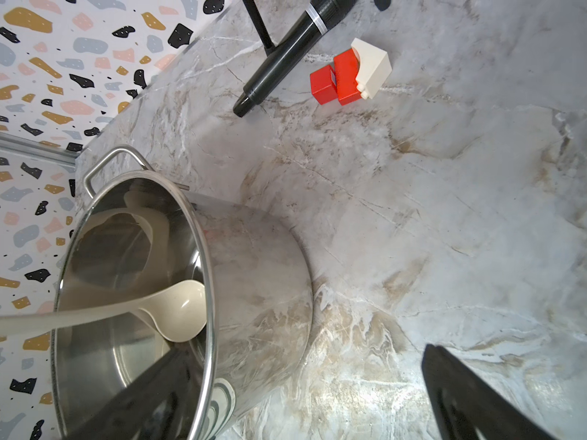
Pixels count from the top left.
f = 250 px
Operator: Tell me how far it is between the microphone at column 285, row 57 and the pot at column 259, row 274. A rough figure will do.
Robot: 288 millimetres.
Operator: Could you estimate how far the pot at column 259, row 274 is from the camera? A rough figure will do.
Robot: 222 millimetres.
Operator: Range to the microphone at column 285, row 57? A rough figure will do.
Robot: 347 millimetres.
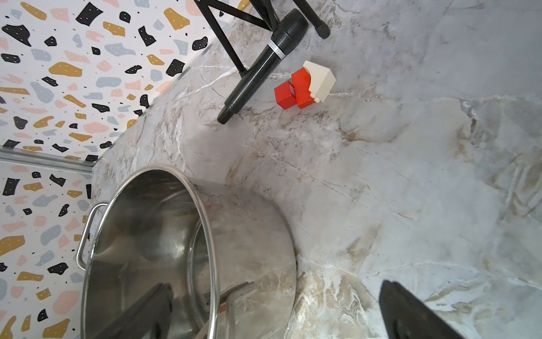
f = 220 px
Operator: Tell me how far it is between the pot at column 251, row 238 and the spot at column 297, row 333. A rough figure will do.
Robot: 164 millimetres.
Operator: Could you estimate how far the spot at column 466, row 49 is from the camera? A rough figure will do.
Robot: 253 millimetres.
Operator: Range to the pot at column 251, row 238? A rough figure will do.
Robot: 250 millimetres.
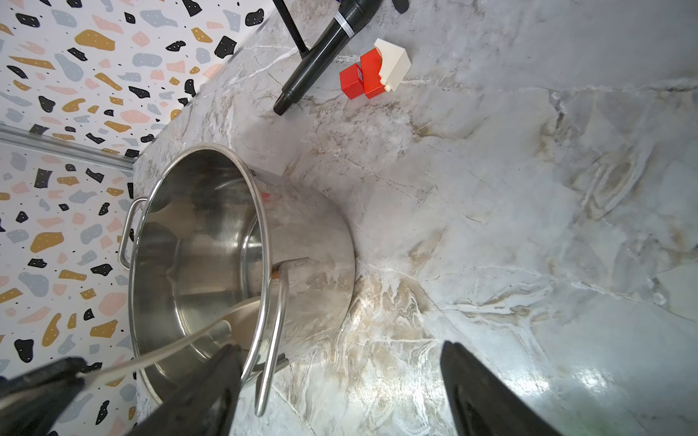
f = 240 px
Operator: Tell me how far it is between the spot at column 565, row 171 and the spot at column 594, row 168. A rough figure will do.
Robot: 20 millimetres.
Operator: Could you estimate how far the spot at column 565, row 171 is from the camera? A rough figure will do.
Robot: 236 millimetres.
Operator: Range to the spot at column 454, row 283? A rough figure will do.
Robot: 277 millimetres.
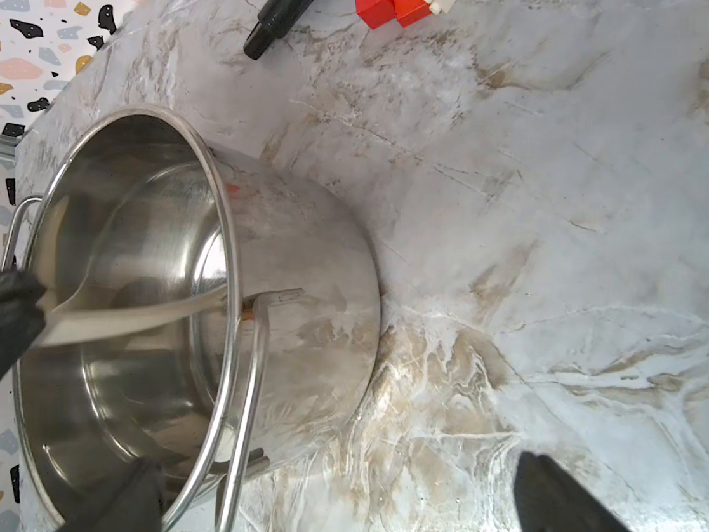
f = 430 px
Operator: Tell me how far it is between the spot at column 254, row 515 and the spot at column 146, row 384. A rough figure will do.
Robot: 153 millimetres.
Operator: Could you estimate how far the spot at column 254, row 515 is from the camera? A rough figure will do.
Robot: 414 millimetres.
Operator: Range to the spot at column 601, row 306? A rough figure will do.
Robot: 274 millimetres.
